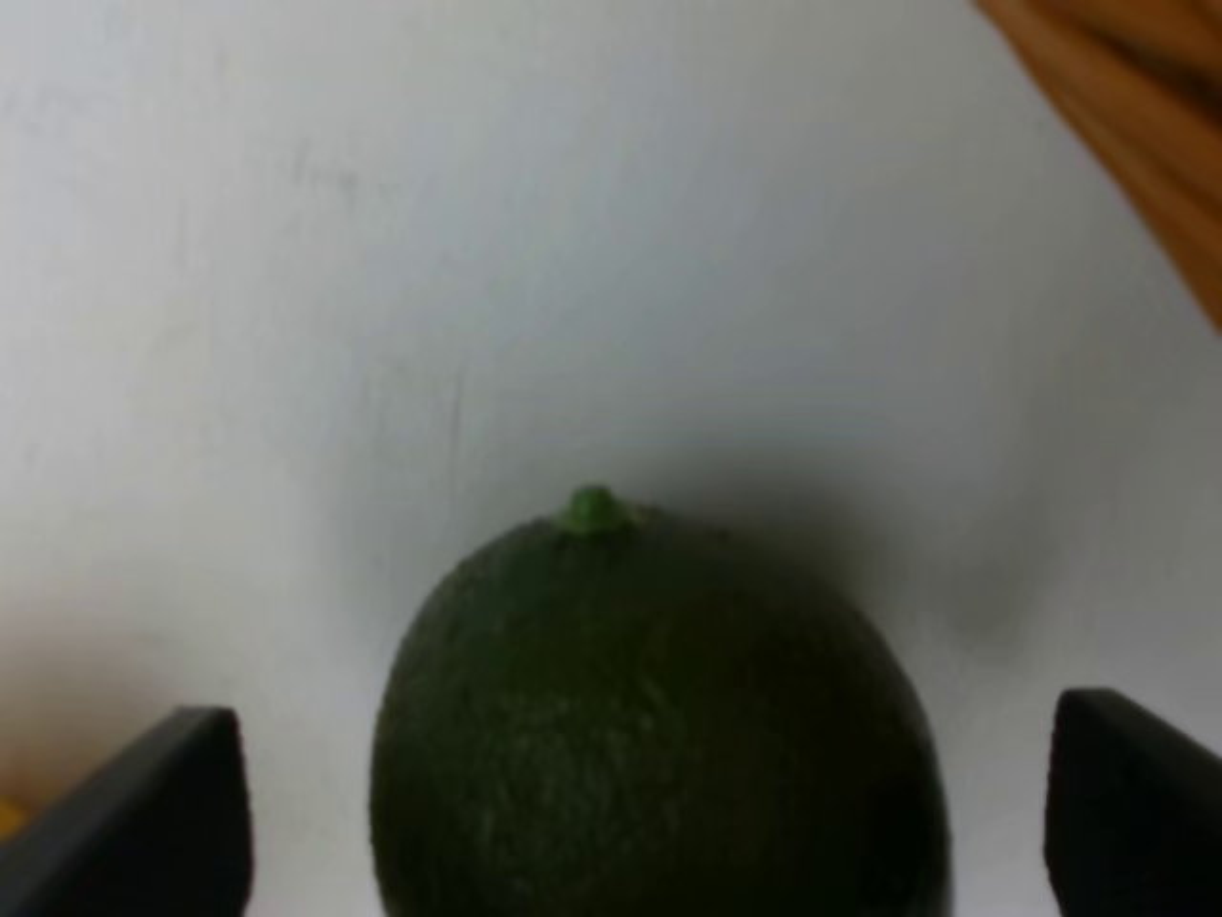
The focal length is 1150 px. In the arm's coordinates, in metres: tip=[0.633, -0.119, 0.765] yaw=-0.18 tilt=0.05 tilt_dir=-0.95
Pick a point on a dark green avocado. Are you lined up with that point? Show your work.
Dark green avocado: pixel (659, 734)
Where the gripper would land: (635, 612)
Offset right in the image ≈ -0.001 m
Offset up in the image ≈ 0.018 m, ignoring height (the point only appears below the landing spot because of the viewpoint)
Image right, in the arm's axes = (cos(yaw), sin(yaw)) = (cos(-0.18), sin(-0.18)) = (0.984, -0.179)
Image up, in the arm's axes = (-sin(yaw), cos(yaw)) = (0.179, 0.984)
Move = offset right * image right + offset up * image up = -0.001 * (0.984, -0.179) + 0.018 * (0.179, 0.984) = (0.002, 0.018) m
Goal = tip + move = (0.633, -0.119) + (0.002, 0.018) = (0.635, -0.101) m
Length of the move = sqrt(0.002^2 + 0.018^2) = 0.018 m
Lined up (within 0.02 m)? 0.018 < 0.02, so yes
